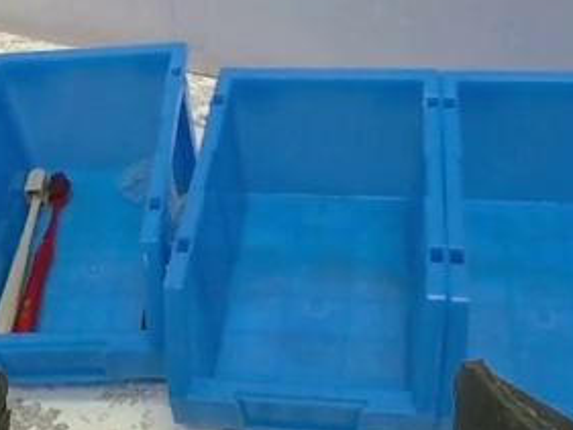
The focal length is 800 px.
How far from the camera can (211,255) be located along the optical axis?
0.503 m

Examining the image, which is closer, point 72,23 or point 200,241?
point 200,241

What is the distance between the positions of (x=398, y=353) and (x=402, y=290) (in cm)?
5.4

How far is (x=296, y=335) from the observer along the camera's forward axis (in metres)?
0.541

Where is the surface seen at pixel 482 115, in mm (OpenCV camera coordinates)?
(133, -67, 566)

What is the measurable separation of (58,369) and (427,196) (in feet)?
0.824

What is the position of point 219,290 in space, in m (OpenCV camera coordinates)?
(-0.045, 0.051, 0.532)

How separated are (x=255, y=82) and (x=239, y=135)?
4.4 centimetres

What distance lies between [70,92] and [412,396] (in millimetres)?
352

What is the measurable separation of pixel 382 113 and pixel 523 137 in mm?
100

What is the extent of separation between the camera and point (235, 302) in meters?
0.561

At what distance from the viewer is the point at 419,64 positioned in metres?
0.695

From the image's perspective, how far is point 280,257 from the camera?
59.0 centimetres

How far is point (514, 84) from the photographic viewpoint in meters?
0.550

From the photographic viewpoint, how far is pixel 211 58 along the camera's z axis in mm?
780

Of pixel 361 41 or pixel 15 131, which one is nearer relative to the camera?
pixel 15 131

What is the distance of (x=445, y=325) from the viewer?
42.1cm

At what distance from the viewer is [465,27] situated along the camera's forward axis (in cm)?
65.7

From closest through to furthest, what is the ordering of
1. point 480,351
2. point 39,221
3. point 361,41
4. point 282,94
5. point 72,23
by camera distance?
point 480,351, point 282,94, point 39,221, point 361,41, point 72,23

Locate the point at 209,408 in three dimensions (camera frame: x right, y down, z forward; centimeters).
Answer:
(-4.5, 11.2, 45.4)

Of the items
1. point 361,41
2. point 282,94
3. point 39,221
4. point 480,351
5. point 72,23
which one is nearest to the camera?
point 480,351

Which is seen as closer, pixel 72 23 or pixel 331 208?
pixel 331 208

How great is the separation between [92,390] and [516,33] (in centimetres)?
41.8
